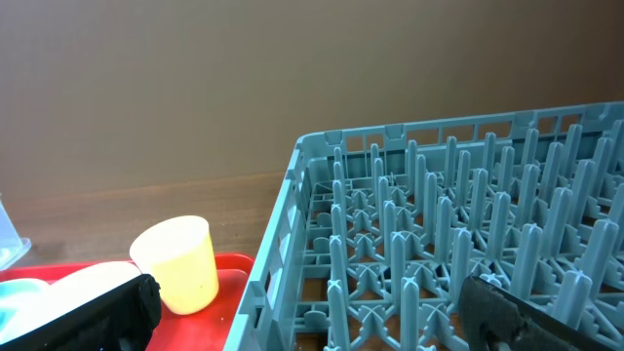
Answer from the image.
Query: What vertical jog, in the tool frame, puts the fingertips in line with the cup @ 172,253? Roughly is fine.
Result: down 123mm
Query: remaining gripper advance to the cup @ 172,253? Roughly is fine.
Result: 170mm
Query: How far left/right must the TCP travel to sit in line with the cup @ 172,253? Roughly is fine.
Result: left 132mm
